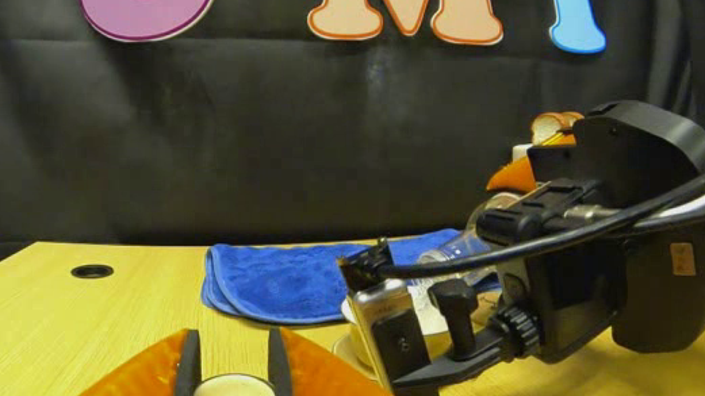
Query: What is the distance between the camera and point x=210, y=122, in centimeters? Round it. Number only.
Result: 55
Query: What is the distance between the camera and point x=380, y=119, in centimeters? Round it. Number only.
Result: 62
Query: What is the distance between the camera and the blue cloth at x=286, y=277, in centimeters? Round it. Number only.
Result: 40
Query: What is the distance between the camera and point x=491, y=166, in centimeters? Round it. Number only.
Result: 69
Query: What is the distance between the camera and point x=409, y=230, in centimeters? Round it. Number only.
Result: 68
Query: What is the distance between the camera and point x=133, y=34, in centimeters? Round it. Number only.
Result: 48
